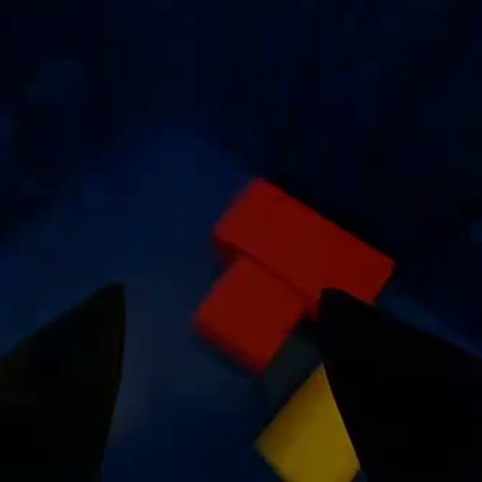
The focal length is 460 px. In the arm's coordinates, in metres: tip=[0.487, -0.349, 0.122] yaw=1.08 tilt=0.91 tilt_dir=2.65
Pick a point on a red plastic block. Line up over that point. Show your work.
Red plastic block: pixel (251, 311)
Going straight down, the gripper lands at: (204, 383)
Gap right in the image ≈ 0.014 m
Gap up in the image ≈ 0.018 m
Image right, in the arm's axes = (cos(yaw), sin(yaw)) = (cos(1.08), sin(1.08)) = (0.471, 0.882)
Image up, in the arm's axes = (-sin(yaw), cos(yaw)) = (-0.882, 0.471)
Move = gap right × image right + gap up × image up = 0.014 × (0.471, 0.882) + 0.018 × (-0.882, 0.471) = (-0.009, 0.021) m
Goal = tip + move = (0.487, -0.349) + (-0.009, 0.021) = (0.478, -0.328) m
Length of the move = √((-0.009)² + 0.021²) = 0.023 m
Already lined up (within 0.02 m)? 0.023 ≥ 0.02, so no
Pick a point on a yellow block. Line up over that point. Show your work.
Yellow block: pixel (305, 446)
Going straight down, the gripper lands at: (204, 383)
Gap right in the image ≈ 0.030 m
Gap up in the image ≈ -0.025 m
Image right, in the arm's axes = (cos(yaw), sin(yaw)) = (cos(1.08), sin(1.08)) = (0.471, 0.882)
Image up, in the arm's axes = (-sin(yaw), cos(yaw)) = (-0.882, 0.471)
Move = gap right × image right + gap up × image up = 0.030 × (0.471, 0.882) + (-0.025) × (-0.882, 0.471) = (0.036, 0.015) m
Goal = tip + move = (0.487, -0.349) + (0.036, 0.015) = (0.523, -0.334) m
Length of the move = √(0.036² + 0.015²) = 0.039 m
Already lined up (within 0.02 m)? 0.039 ≥ 0.02, so no
